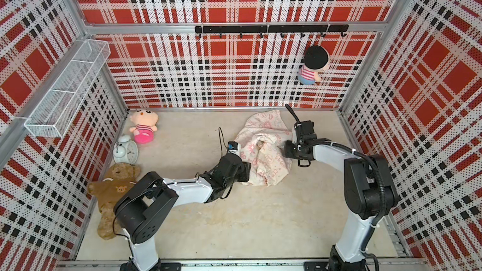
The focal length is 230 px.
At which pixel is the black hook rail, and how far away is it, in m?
(281, 29), 0.890 m
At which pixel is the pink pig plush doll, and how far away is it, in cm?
(145, 121), 111.1 cm
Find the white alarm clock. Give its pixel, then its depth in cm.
(126, 150), 94.5 cm
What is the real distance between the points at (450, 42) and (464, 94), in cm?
16.5
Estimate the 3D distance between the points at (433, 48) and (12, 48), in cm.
125.0
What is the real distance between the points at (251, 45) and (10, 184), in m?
0.94
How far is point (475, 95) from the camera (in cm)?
61.6
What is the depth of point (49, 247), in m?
0.74
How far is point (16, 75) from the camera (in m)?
0.64
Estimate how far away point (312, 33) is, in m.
0.96
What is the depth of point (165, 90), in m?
1.20
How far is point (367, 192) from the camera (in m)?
0.52
